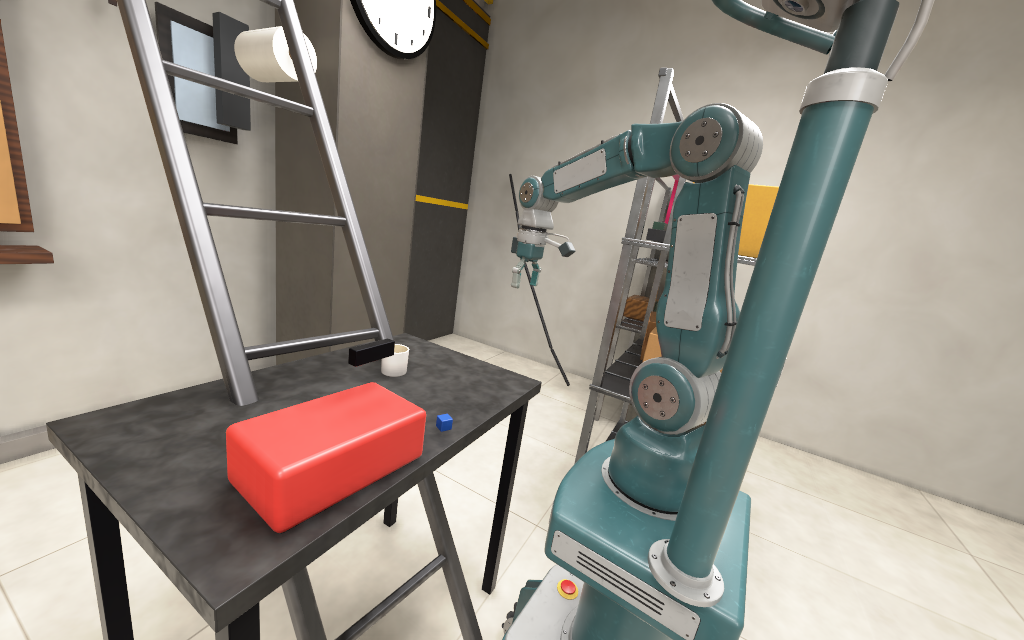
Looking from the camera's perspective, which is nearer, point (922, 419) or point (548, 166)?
point (922, 419)

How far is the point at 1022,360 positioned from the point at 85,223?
4630 millimetres

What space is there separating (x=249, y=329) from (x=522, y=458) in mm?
1763

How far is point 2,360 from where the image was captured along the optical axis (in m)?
1.496

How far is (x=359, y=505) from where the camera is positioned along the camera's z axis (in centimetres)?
58.5

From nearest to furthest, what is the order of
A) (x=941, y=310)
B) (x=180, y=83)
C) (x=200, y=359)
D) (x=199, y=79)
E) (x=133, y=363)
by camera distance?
(x=199, y=79)
(x=180, y=83)
(x=133, y=363)
(x=200, y=359)
(x=941, y=310)

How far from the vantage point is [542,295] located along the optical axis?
343.8cm

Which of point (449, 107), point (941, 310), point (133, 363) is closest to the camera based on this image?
point (133, 363)

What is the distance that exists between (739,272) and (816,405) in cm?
102.0

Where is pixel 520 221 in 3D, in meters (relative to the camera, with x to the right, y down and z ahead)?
(0.018, -0.213, 0.831)

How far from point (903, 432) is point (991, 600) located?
3.280 ft

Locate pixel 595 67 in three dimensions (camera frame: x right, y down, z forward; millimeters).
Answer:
(637, -1925, 2936)

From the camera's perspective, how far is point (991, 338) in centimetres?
215.0

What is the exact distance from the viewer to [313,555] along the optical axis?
52.0 cm

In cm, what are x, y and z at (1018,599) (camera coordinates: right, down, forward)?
(216.8, 119.6, 164.8)

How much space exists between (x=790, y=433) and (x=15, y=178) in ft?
13.494

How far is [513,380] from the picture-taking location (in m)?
1.125

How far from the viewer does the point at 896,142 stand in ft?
7.264

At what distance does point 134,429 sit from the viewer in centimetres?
67.3

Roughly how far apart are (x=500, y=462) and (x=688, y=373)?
164.4 centimetres

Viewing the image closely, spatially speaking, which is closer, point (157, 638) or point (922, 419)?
point (157, 638)

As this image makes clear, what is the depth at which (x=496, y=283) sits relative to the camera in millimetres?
3650

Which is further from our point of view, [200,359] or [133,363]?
[200,359]
